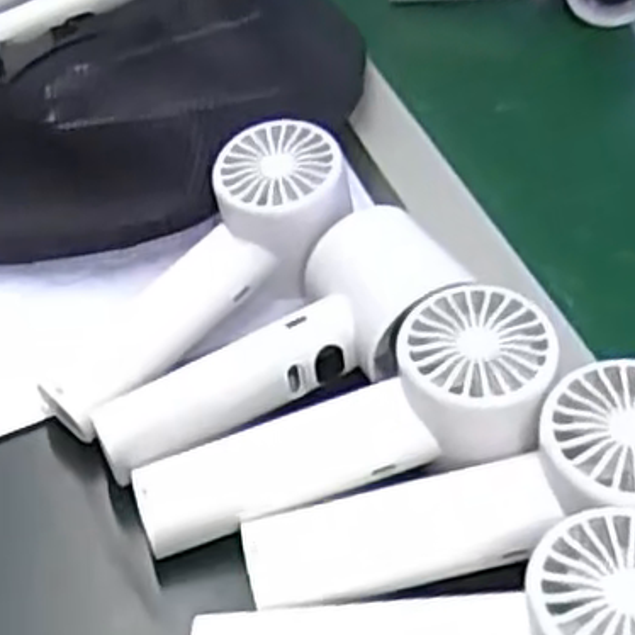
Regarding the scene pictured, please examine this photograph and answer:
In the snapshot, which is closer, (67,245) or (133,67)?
(67,245)

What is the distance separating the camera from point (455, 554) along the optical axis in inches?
14.27

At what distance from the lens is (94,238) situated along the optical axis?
478 millimetres

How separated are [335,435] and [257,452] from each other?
0.029 metres

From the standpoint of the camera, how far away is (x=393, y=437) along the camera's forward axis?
0.393m

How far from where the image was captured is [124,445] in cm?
39.5

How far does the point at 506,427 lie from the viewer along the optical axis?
14.61 inches

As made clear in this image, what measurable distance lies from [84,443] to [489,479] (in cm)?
15.5

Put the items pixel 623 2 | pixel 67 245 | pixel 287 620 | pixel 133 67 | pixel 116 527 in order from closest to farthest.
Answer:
pixel 287 620 < pixel 116 527 < pixel 67 245 < pixel 133 67 < pixel 623 2

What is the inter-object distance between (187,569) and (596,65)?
0.409 m

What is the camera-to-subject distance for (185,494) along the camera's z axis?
1.268 ft

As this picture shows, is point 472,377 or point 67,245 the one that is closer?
point 472,377

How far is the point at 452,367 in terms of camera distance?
0.378 m

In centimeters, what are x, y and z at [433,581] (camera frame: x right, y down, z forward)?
(3.6, 8.2, 35.8)

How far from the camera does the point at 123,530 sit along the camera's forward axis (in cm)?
41.0

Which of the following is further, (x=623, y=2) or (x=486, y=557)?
(x=623, y=2)

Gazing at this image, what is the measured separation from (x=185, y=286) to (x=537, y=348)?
0.158 meters

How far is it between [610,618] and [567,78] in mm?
414

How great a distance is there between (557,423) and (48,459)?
0.640ft

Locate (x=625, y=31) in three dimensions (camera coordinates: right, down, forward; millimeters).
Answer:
(182, -170, 640)

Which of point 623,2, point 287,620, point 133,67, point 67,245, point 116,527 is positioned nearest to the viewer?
point 287,620

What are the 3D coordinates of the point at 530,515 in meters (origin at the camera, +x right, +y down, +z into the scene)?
(0.067, 0.062, 0.365)

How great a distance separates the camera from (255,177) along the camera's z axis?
44.1cm
